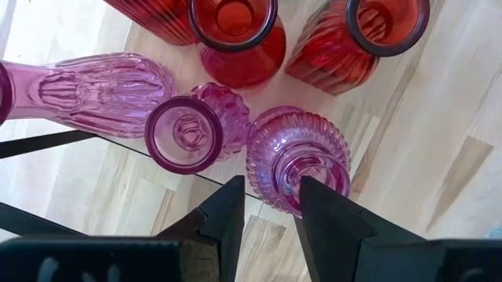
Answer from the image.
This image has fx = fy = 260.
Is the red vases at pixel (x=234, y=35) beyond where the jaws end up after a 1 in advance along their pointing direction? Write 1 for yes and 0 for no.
1
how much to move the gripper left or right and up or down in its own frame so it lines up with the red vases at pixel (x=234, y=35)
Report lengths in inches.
0.8 in left, 2.5 in up.
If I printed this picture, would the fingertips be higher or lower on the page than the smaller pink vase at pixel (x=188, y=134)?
Lower.
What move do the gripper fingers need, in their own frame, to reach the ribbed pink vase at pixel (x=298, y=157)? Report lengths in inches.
0.4 in right, 0.5 in up, 0.2 in forward.
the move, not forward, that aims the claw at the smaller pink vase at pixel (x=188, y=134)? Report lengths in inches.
1.6 in left, 0.7 in up.
